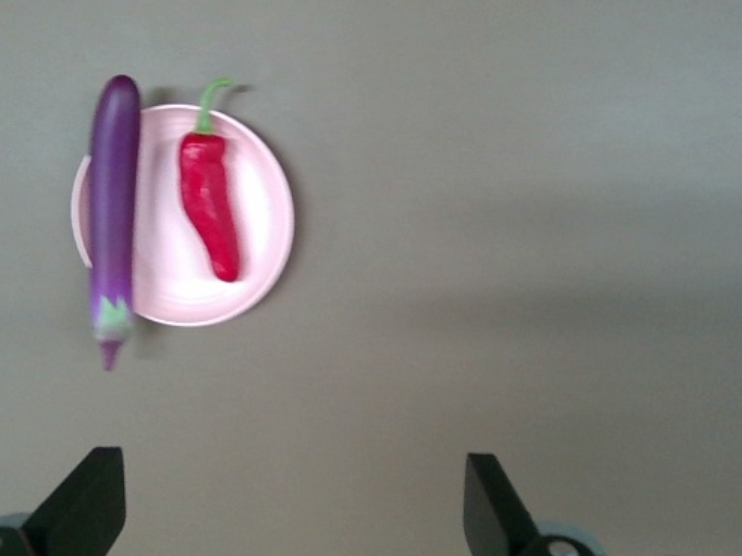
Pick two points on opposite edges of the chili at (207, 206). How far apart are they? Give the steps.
Physical span ≈ 13.6 cm
Edge pixels: (197, 121), (217, 277)
Span in the image = √((217 − 197)² + (277 − 121)²) = 157 px
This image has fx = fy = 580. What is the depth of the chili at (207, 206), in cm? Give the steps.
Depth = focal length × physical span ÷ span in the image = 580 × 13.6 ÷ 157 = 50.2 cm
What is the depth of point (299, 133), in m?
0.52
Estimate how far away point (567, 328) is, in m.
0.54
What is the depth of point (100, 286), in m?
0.49
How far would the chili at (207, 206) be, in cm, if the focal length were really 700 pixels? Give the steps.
Depth = focal length × physical span ÷ span in the image = 700 × 13.6 ÷ 157 = 60.6 cm
